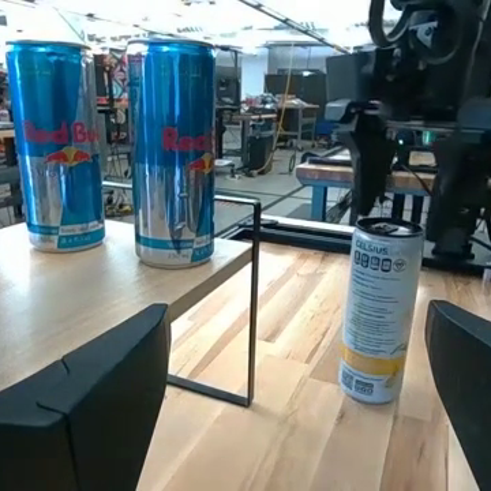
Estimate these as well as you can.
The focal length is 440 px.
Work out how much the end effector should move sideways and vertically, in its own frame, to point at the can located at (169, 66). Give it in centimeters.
left: 5.9, then up: 6.8
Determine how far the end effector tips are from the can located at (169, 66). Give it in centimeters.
19.4
